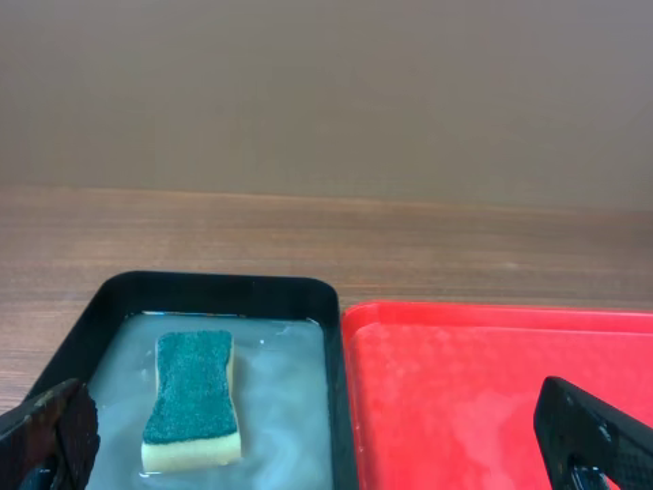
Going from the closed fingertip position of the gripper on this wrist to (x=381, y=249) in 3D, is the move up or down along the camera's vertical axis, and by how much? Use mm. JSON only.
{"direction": "up", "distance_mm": 28}

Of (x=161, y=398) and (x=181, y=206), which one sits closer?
(x=161, y=398)

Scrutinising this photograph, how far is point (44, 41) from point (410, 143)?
475 mm

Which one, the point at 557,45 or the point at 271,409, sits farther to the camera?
the point at 557,45

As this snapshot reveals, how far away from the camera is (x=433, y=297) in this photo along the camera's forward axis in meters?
0.44

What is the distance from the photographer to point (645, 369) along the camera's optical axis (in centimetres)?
36.4

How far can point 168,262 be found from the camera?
455 mm

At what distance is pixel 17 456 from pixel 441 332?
0.35 metres

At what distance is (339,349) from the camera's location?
318 mm

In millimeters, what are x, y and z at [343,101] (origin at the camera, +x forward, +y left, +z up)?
(574, -22, 186)

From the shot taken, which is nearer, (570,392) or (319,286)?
(570,392)

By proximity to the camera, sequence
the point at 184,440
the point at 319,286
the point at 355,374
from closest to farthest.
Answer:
the point at 184,440
the point at 355,374
the point at 319,286

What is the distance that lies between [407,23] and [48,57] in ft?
1.45

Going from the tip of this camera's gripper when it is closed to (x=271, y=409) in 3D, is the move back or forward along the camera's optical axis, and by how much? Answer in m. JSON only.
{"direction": "forward", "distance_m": 0.206}

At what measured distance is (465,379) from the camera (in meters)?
0.34

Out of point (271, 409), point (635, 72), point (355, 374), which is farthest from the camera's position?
point (635, 72)

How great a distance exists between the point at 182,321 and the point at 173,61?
34.5 cm

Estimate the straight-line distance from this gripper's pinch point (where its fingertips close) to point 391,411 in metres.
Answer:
0.23

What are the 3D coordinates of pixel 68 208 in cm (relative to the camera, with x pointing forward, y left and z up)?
(54.5, 32.5, 4.5)

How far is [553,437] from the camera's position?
3.53 inches

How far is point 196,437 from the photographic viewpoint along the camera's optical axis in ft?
0.81

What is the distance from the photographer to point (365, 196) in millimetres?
642

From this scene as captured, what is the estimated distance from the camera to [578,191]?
0.65 m

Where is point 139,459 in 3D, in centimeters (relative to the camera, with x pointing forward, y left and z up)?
(26.0, 11.2, -12.9)

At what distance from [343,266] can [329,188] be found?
0.19 m

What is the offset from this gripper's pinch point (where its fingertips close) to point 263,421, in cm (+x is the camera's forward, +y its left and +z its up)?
(19.6, 3.9, -8.3)

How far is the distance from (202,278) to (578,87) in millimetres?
535
